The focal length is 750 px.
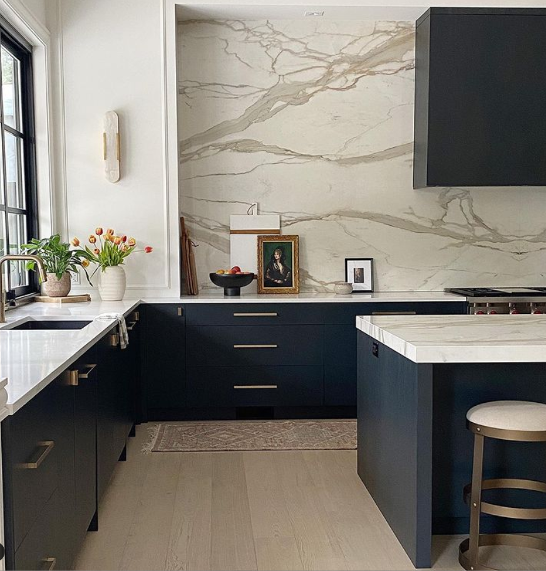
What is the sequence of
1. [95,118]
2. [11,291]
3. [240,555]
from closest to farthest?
[240,555] → [11,291] → [95,118]

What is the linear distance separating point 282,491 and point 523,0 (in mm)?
3472

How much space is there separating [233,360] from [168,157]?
1.35 m

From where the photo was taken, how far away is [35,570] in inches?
73.5

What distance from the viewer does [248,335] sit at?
15.3ft

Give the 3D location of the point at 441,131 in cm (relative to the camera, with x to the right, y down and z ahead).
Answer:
(107, -99, 477)

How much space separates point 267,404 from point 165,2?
8.52 feet

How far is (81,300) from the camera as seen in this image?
436cm

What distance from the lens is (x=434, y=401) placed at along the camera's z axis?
2.87 meters

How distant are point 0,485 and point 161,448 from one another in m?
2.57

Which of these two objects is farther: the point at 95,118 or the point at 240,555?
the point at 95,118

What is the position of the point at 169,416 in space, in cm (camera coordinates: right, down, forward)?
(-66, 84, 476)

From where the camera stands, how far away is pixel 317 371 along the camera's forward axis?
4723 mm

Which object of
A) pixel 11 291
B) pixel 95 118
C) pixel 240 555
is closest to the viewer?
pixel 240 555

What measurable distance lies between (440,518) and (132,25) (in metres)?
3.44

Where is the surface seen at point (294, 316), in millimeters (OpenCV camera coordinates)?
(135, 192, 4676)

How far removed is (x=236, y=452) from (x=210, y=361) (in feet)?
2.46

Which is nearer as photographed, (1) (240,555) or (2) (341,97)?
(1) (240,555)

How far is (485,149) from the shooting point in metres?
4.79

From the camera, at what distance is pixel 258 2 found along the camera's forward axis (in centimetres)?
466

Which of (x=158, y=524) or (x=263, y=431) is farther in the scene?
(x=263, y=431)

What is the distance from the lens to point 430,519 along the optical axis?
8.54ft

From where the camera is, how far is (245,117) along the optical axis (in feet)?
16.8
